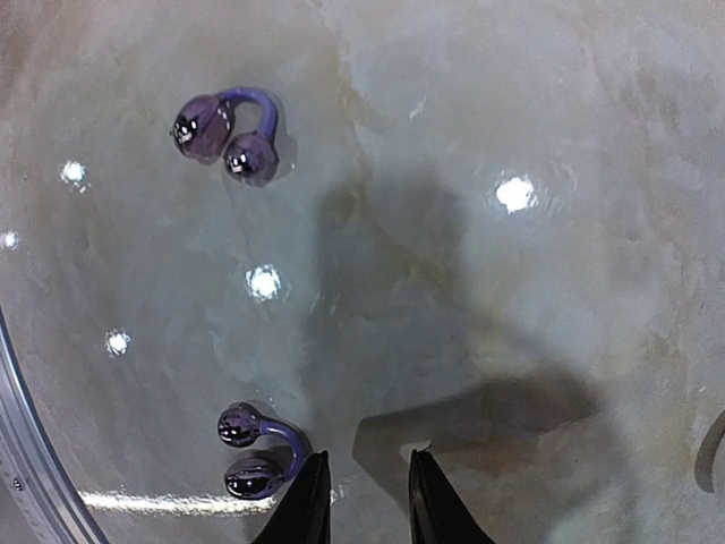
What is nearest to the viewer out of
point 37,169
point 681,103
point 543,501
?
point 681,103

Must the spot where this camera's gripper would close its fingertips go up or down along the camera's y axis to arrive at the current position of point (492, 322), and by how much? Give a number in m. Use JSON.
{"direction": "up", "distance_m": 0.040}

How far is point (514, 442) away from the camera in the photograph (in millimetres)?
95

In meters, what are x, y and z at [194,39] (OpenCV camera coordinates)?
(-0.055, -0.075, 0.102)

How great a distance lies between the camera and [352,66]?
0.305 ft

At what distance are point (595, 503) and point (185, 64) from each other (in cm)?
19.1

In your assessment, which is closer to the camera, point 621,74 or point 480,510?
point 621,74

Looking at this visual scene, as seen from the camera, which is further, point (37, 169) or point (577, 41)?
point (37, 169)

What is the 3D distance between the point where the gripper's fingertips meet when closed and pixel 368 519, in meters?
0.031

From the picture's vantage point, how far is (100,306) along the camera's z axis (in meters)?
0.123

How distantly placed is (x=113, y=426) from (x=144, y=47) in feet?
0.492

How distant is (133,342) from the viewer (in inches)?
4.74

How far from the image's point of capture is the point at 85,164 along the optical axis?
4.65 inches

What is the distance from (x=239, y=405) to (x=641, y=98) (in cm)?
14.7

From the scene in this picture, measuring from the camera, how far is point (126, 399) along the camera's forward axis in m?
0.126

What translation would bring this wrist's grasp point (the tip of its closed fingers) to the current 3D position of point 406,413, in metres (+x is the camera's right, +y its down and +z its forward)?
(0.010, -0.014, 0.007)

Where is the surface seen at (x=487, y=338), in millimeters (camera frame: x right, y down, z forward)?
(31, 17, 93)

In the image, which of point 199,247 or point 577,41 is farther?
point 199,247

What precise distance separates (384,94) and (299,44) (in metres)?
0.030

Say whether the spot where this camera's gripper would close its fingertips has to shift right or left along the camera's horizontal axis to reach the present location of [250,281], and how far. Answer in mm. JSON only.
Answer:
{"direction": "left", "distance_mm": 33}

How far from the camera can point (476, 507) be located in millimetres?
99

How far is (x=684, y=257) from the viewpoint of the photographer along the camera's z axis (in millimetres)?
79

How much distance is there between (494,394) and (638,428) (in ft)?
0.156

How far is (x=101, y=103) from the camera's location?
11.4cm

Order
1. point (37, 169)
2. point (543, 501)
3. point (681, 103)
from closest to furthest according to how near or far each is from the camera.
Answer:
point (681, 103), point (543, 501), point (37, 169)

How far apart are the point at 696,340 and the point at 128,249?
0.180 m

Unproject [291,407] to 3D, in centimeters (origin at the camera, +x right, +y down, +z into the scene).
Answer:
(-2.1, 4.0, 10.8)
